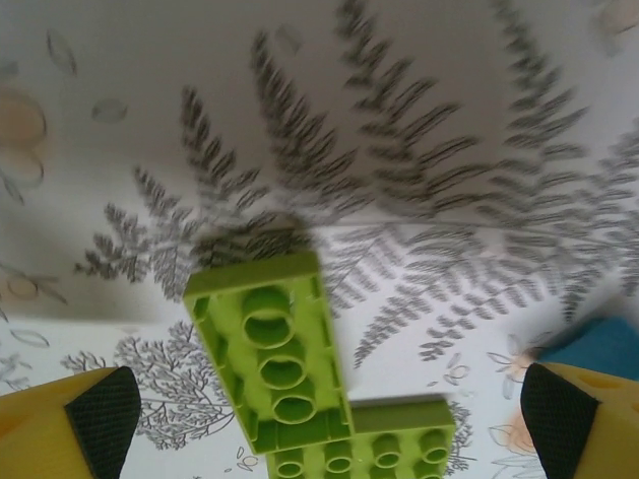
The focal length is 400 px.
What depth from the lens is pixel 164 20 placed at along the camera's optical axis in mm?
73

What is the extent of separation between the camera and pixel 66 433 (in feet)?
0.231

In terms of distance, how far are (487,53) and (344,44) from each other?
30 millimetres

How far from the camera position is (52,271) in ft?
0.320

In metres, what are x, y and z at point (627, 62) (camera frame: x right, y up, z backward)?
(0.066, 0.038, -0.084)

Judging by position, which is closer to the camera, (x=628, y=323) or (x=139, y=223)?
(x=139, y=223)

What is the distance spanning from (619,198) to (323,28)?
0.087 m

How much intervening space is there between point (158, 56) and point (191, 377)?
3.55 inches

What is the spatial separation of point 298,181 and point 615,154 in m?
0.077

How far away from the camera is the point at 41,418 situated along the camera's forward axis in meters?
0.067

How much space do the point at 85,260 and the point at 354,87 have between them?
76mm

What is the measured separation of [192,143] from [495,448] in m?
0.159

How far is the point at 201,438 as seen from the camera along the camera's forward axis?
13.7cm

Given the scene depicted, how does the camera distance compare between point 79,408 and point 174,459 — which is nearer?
point 79,408

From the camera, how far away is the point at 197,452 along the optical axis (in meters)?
0.140

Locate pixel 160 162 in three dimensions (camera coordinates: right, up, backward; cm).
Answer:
(-3.5, 1.7, -8.6)

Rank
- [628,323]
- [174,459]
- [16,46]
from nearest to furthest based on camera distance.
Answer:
[16,46]
[628,323]
[174,459]

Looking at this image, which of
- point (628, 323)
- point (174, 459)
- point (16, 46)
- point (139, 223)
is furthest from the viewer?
point (174, 459)

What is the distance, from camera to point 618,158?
9.6 centimetres

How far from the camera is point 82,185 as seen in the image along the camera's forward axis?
87 millimetres

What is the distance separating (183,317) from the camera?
10.9cm

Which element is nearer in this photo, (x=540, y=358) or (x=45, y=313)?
(x=45, y=313)

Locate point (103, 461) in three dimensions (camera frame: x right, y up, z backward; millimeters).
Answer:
(-45, -46, -81)
